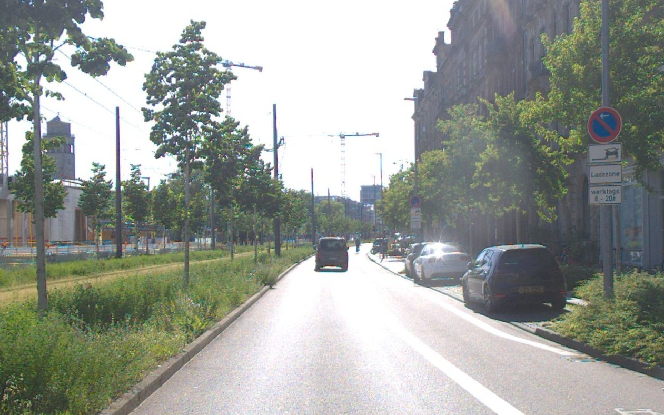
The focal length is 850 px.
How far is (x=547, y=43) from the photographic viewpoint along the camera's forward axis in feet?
67.5

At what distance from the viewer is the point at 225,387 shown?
9.05m

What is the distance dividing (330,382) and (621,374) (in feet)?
11.8

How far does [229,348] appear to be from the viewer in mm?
12146

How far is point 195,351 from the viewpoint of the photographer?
11.2 metres

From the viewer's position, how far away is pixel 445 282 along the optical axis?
3044 cm

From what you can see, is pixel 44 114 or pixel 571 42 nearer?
pixel 44 114

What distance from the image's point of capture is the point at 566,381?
963 centimetres

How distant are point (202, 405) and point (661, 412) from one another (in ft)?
14.1

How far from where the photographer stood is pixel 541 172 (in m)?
29.7

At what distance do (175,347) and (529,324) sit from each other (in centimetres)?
749

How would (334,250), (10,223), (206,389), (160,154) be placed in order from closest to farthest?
(206,389) → (160,154) → (334,250) → (10,223)

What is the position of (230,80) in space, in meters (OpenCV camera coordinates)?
(-2.28, -2.72, 19.32)

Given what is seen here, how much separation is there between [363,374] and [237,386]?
1.71 m

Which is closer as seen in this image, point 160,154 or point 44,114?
point 44,114

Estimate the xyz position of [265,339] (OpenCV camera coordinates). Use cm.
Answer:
(-105, 199, 1343)

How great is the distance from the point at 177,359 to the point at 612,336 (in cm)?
608

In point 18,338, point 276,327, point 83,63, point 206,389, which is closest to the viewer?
point 18,338

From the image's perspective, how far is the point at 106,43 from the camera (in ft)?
31.6

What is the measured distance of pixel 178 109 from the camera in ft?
63.5

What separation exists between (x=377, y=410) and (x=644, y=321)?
5.57 m

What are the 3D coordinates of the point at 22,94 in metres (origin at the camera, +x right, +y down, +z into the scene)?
(-3.40, -1.19, 9.47)

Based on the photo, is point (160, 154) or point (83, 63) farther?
point (160, 154)
